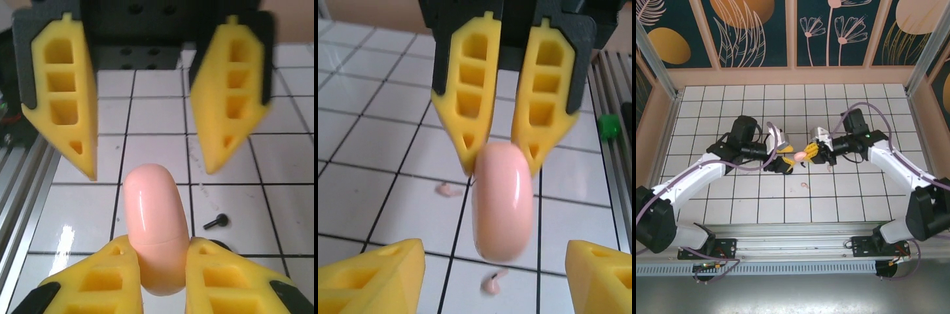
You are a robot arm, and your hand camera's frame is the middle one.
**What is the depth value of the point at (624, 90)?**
520 millimetres

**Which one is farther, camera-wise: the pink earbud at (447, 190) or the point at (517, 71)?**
the pink earbud at (447, 190)

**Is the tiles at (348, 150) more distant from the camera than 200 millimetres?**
yes

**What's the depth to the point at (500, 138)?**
416 millimetres

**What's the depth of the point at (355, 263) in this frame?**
74 millimetres

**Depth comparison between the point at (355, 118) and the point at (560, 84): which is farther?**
the point at (355, 118)

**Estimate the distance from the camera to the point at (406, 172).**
368 millimetres

